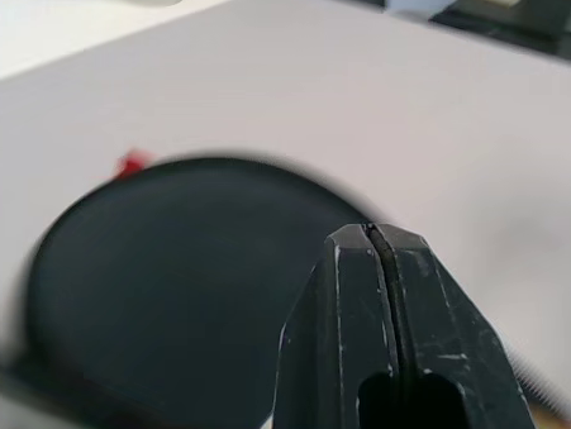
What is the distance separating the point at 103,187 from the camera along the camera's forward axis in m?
0.288

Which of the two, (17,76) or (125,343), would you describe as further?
(17,76)

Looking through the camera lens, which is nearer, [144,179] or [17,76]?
[144,179]

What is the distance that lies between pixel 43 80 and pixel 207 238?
0.804 ft

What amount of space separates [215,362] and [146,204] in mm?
109

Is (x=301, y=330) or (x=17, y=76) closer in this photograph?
(x=301, y=330)

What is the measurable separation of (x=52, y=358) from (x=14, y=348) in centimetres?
2.3

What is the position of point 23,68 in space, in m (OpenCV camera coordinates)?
(-0.216, -0.121, 0.425)

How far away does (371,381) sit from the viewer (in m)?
0.060

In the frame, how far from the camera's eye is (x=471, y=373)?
2.36 inches

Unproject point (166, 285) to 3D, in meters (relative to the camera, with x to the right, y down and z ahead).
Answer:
(-0.055, 0.033, 0.237)

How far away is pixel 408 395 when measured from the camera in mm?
61

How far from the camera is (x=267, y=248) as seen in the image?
26.1 cm

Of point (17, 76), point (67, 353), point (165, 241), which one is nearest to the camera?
point (67, 353)

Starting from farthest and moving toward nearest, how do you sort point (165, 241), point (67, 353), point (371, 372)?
point (165, 241)
point (67, 353)
point (371, 372)

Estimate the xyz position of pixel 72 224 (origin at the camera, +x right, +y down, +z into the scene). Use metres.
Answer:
(-0.108, 0.005, 0.263)

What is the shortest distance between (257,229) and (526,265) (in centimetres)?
15.4

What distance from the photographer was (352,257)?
7.6 cm

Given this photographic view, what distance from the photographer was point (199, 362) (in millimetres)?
207

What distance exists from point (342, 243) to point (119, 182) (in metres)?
0.238

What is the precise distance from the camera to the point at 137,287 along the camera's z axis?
23.5 cm

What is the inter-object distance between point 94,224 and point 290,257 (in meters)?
0.102

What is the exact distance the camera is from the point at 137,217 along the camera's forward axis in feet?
0.891
